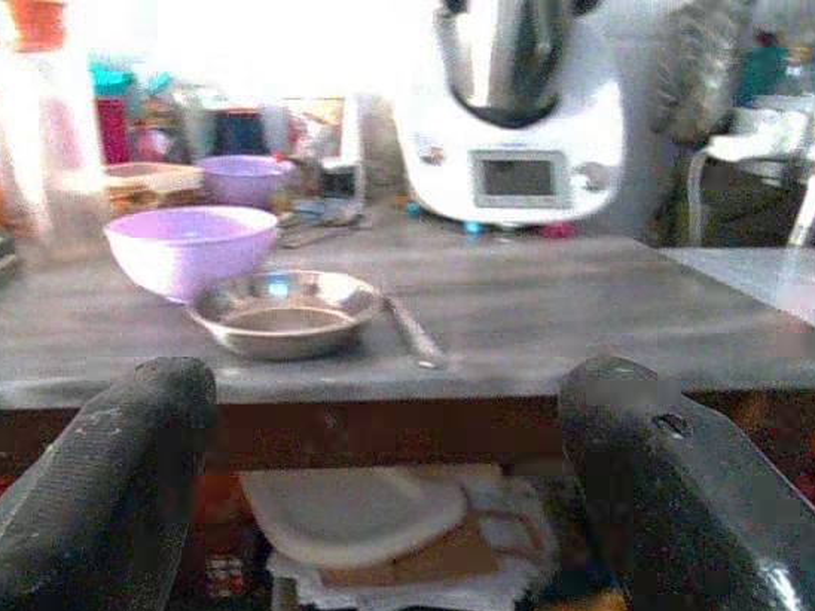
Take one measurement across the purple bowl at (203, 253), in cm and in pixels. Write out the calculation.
True size ≈ 12.9 cm
Edge pixels: (116, 260), (270, 248)
Apparent size = √((270 − 116)² + (260 − 248)²) = 154 px
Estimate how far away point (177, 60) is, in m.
0.90
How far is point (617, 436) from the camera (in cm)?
8.0
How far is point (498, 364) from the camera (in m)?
0.40
